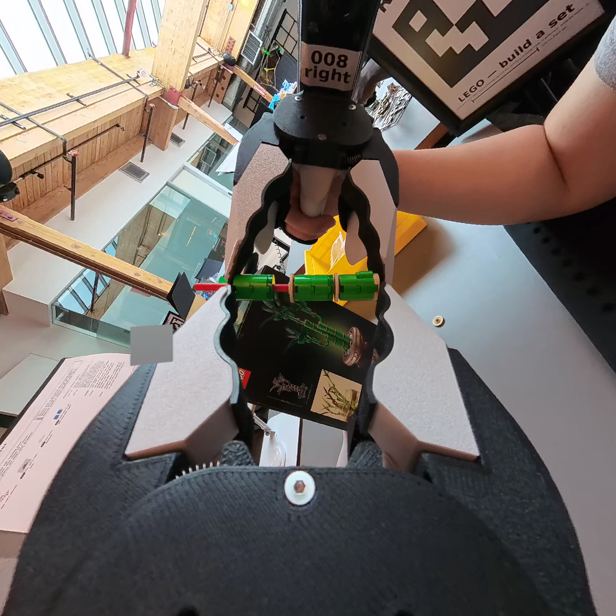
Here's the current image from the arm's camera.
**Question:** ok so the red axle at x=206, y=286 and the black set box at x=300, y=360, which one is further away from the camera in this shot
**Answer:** black set box

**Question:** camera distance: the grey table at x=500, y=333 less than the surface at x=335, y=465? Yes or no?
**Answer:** yes

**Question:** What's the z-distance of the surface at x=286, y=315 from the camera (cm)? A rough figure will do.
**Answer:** 39

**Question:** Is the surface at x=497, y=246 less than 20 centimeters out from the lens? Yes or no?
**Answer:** no

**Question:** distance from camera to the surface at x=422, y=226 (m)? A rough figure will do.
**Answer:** 0.52

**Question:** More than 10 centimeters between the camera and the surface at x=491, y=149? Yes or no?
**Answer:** yes

